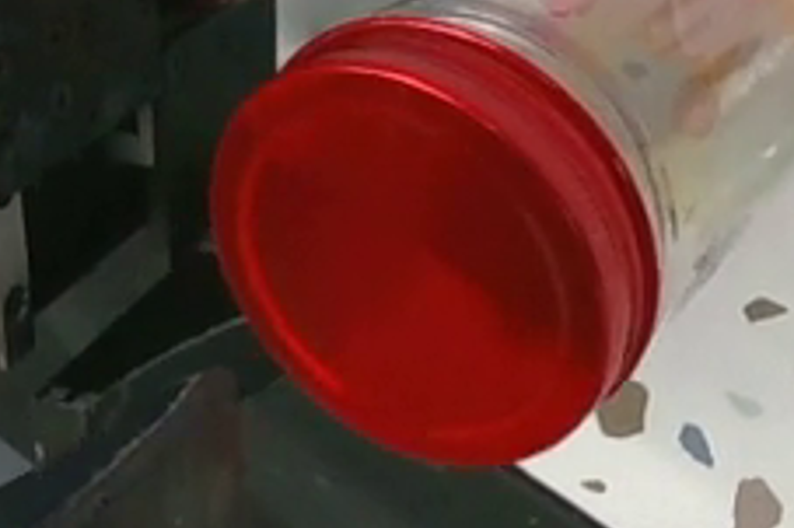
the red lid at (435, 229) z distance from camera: 0.176 meters
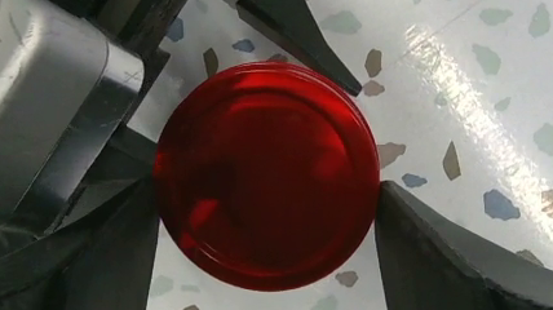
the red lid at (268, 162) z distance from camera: 0.137 meters
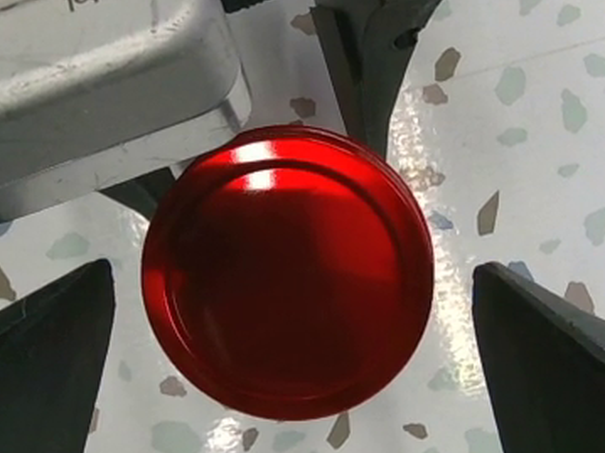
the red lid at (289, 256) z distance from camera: 0.139 meters
